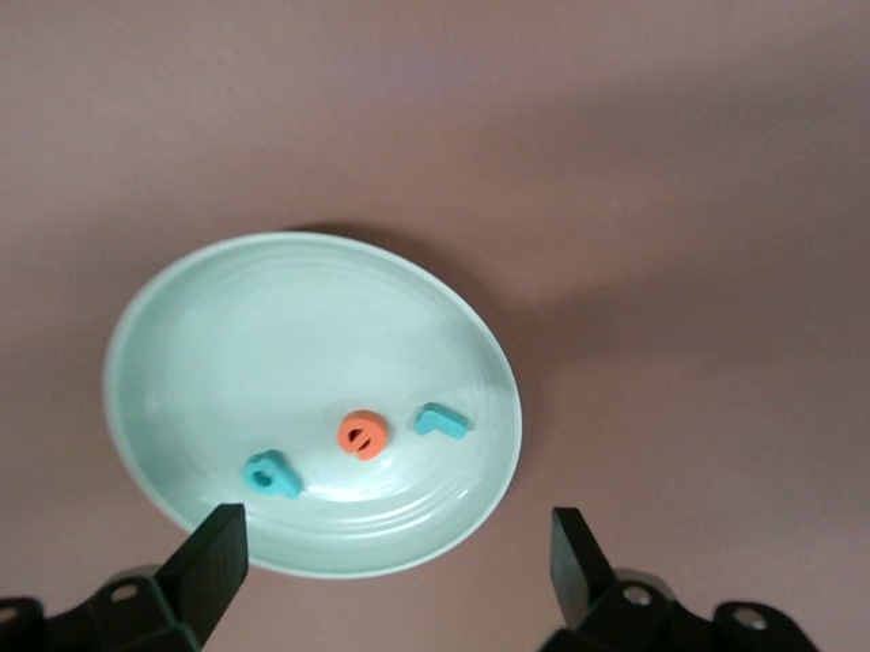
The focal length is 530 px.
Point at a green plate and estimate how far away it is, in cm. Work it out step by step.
Position in the image: (314, 272)
Edges: (126, 309), (500, 499)
Size in the image = √((500 - 126)² + (499 - 309)²) = 419 px
Physical size ≈ 19.6 cm
Depth = focal length × physical size / size in the image = 530 × 19.6 / 419 = 24.8 cm
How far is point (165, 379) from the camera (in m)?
0.258
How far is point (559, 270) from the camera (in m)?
0.241
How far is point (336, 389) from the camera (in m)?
0.267
